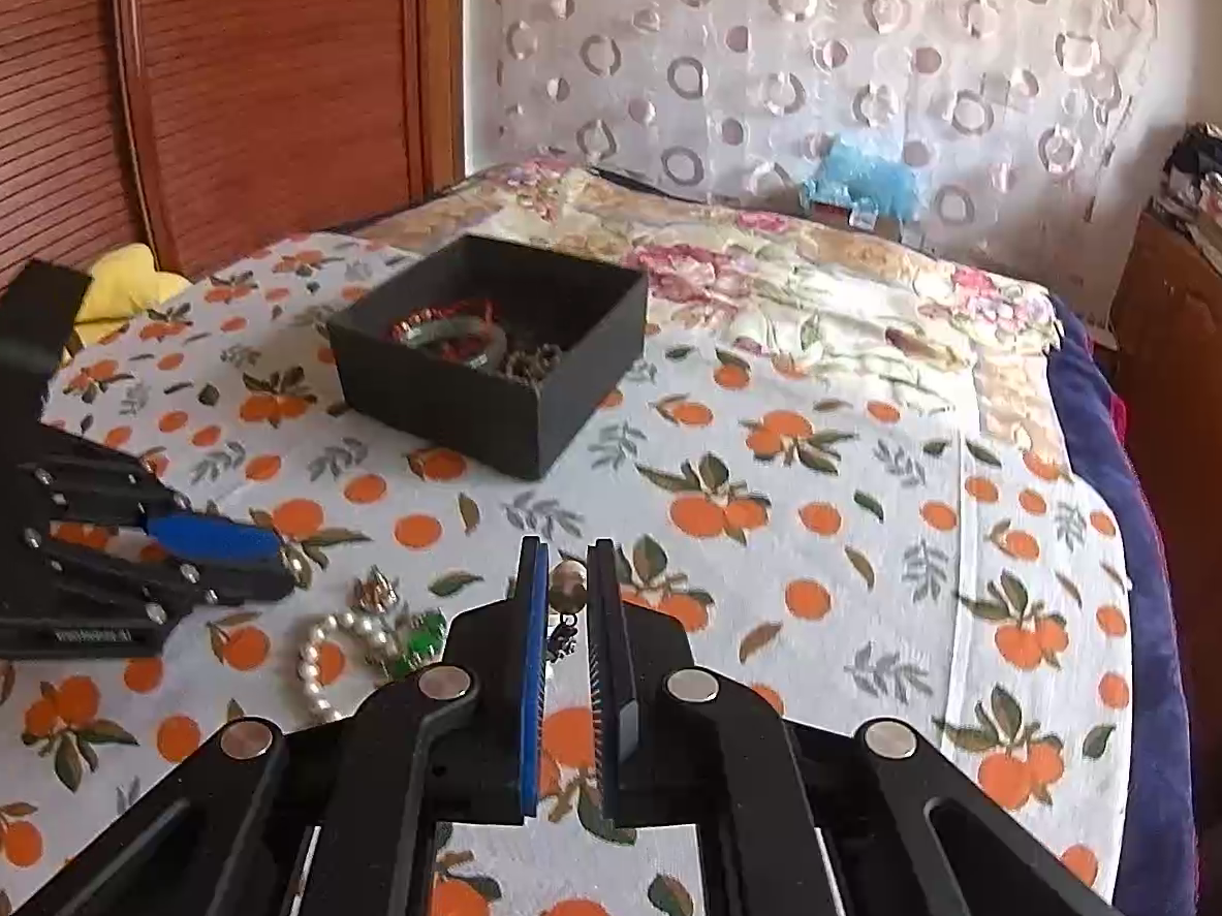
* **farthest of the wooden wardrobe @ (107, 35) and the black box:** wooden wardrobe
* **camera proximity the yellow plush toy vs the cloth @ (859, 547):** cloth
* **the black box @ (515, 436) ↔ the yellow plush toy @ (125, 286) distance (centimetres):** 64
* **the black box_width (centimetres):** 16
